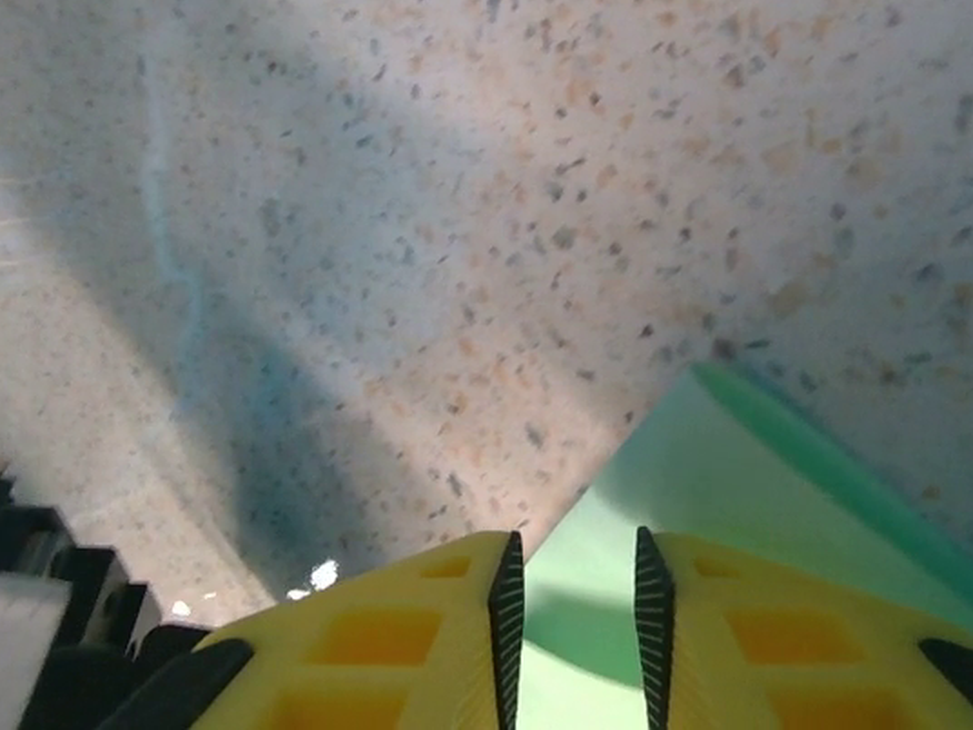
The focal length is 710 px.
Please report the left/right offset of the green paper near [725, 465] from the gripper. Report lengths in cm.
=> Right: 2.0 cm
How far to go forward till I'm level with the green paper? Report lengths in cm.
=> Approx. 1.0 cm
